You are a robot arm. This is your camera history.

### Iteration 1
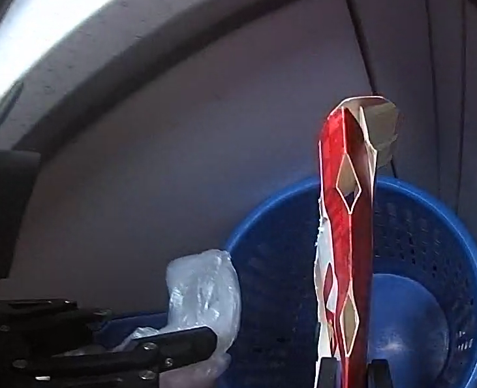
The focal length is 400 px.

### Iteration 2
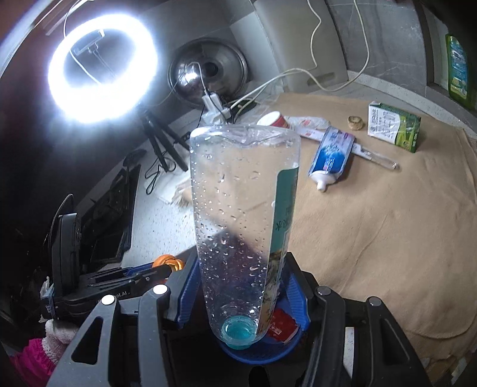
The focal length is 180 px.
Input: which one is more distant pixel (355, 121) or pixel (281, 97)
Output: Pixel (281, 97)
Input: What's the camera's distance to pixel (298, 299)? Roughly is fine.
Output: 7 cm
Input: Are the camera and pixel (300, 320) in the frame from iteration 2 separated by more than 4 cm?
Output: Yes
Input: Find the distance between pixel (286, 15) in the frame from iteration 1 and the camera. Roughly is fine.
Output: 23 cm
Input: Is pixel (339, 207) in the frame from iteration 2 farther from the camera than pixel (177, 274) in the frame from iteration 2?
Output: Yes
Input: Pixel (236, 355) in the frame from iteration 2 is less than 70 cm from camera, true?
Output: Yes
